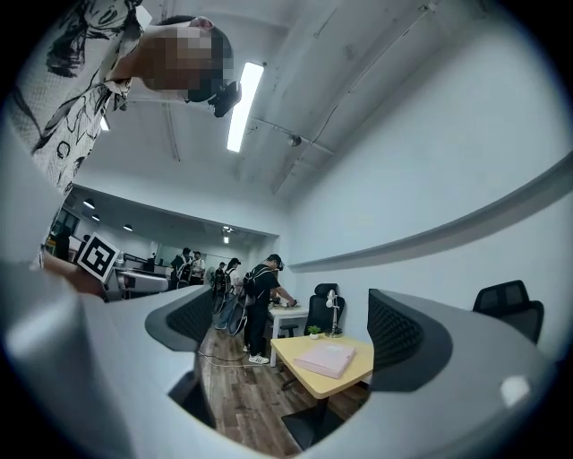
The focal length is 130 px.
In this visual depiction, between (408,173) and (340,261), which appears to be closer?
(408,173)

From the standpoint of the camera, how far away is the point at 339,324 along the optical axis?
135.0 cm

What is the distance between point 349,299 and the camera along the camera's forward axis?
1344mm

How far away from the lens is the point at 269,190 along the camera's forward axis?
321.8cm

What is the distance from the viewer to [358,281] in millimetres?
1308

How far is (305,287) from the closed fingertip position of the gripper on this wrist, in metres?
2.337

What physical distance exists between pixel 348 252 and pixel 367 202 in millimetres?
563

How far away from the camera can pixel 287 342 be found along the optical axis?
787mm

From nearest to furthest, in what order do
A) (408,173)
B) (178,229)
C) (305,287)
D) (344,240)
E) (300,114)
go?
(408,173)
(344,240)
(300,114)
(305,287)
(178,229)

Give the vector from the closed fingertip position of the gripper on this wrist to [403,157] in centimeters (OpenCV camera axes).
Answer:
(106.1, -67.5, 80.9)

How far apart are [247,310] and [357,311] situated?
1407mm

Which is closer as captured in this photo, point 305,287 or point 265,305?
point 265,305

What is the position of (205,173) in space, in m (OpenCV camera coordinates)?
(-1.800, -1.179, 2.649)

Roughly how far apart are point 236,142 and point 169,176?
1.953 metres

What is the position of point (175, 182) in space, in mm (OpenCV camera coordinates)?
(-2348, -928, 2315)

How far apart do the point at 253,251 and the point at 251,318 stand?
4266mm

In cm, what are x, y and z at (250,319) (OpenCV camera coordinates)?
(-49.6, 128.2, 161.8)

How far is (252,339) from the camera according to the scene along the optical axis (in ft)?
4.775

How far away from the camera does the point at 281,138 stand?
6.630ft

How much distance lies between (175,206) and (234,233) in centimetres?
322.0

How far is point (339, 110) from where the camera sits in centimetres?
136.9

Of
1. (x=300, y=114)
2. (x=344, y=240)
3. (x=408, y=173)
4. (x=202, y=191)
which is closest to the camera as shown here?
(x=408, y=173)

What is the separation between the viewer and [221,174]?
2.806 m

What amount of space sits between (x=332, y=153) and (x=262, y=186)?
5.944 ft

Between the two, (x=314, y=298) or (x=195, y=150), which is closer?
(x=314, y=298)

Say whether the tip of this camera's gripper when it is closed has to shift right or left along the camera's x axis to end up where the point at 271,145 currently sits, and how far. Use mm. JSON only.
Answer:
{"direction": "left", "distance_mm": 248}

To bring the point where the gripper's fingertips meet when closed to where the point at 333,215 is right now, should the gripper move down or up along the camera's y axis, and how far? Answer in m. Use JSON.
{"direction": "up", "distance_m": 0.196}
